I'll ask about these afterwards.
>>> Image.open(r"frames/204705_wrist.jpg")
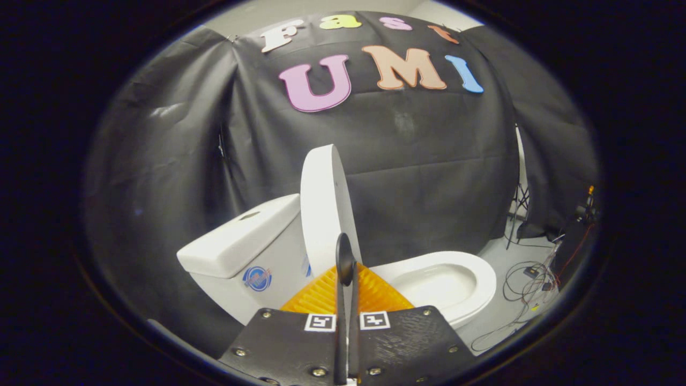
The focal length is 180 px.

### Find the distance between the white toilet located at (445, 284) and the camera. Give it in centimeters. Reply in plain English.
In camera coordinates, the white toilet located at (445, 284) has a depth of 42.7 cm.

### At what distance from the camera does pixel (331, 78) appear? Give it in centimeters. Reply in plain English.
The distance from the camera to pixel (331, 78) comes out to 60.9 cm.

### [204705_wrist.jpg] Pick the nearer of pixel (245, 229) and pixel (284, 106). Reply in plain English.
Between pixel (245, 229) and pixel (284, 106), the one closer to the camera is pixel (245, 229).

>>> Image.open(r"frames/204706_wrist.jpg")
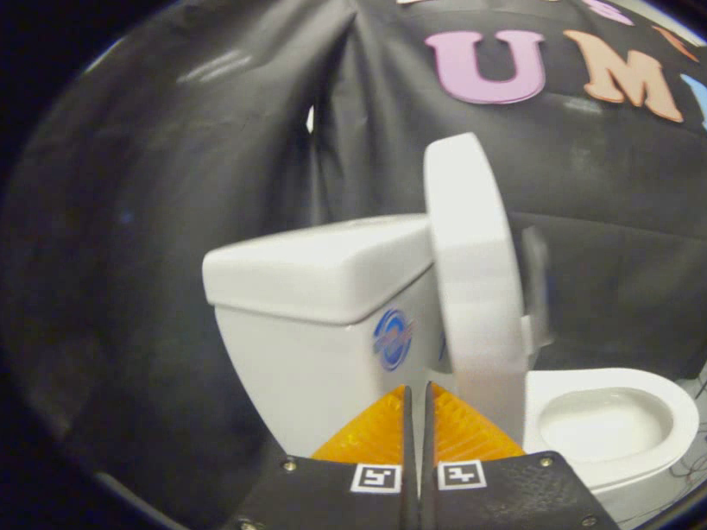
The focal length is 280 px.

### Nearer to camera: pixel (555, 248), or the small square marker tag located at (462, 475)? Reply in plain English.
Checking pixel (555, 248) against the small square marker tag located at (462, 475), the one with less depth is the small square marker tag located at (462, 475).

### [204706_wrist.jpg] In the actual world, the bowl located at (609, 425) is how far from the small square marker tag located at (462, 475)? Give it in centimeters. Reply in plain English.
distance from the bowl located at (609, 425) to the small square marker tag located at (462, 475) is roughly 53.0 cm

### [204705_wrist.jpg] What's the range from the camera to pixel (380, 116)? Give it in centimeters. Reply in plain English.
Pixel (380, 116) appears at a camera distance of 64.7 cm.

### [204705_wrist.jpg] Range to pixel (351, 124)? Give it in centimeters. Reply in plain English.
The picture puts pixel (351, 124) at a depth of 66.2 cm.

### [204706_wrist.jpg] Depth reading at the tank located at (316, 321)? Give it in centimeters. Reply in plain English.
The depth of the tank located at (316, 321) is 14.1 cm.

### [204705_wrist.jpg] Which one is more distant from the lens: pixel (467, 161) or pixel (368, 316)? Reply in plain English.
For pixel (467, 161) versus pixel (368, 316), the deeper object is pixel (467, 161).

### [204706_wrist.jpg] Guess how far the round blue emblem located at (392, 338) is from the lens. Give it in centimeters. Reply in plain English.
The distance from the camera to the round blue emblem located at (392, 338) comes out to 15.4 cm.

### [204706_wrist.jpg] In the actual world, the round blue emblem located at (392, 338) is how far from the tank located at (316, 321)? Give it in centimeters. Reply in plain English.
The distance from the round blue emblem located at (392, 338) to the tank located at (316, 321) is 4.5 cm.

